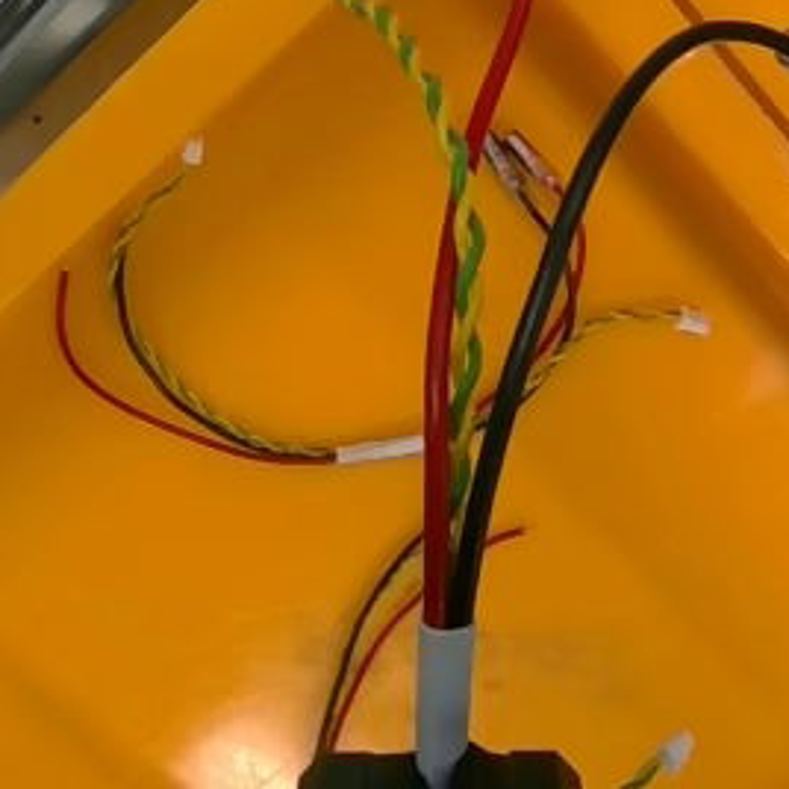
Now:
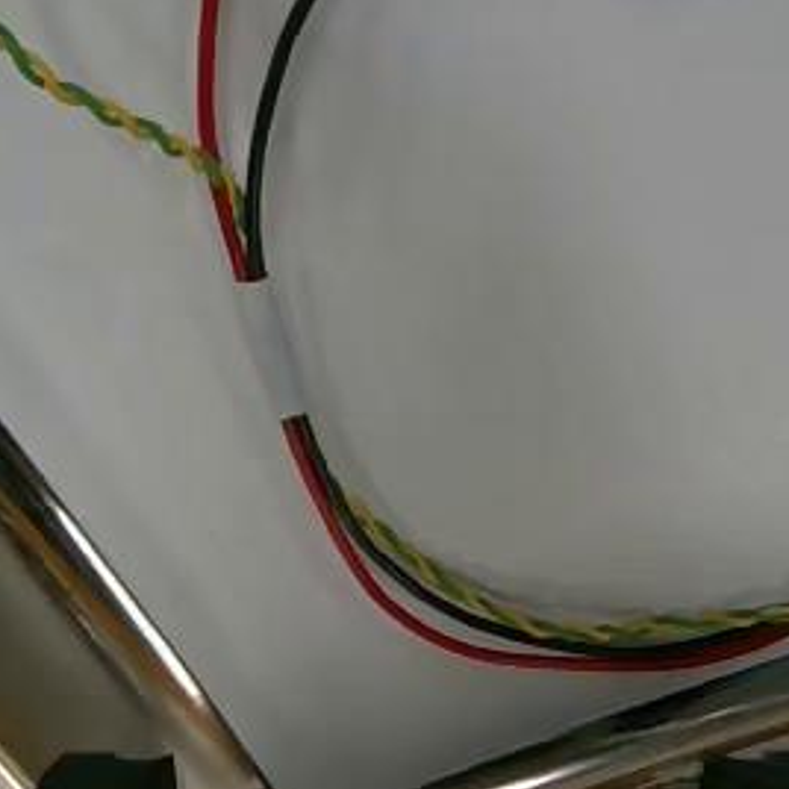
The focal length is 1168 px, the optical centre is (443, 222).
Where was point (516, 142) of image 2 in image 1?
out of view
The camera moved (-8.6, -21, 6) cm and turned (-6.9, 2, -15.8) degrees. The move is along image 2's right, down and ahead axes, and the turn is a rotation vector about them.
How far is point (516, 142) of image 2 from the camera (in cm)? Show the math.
In image 1: out of view, so can't triangulate
Depth: about 15.1 cm
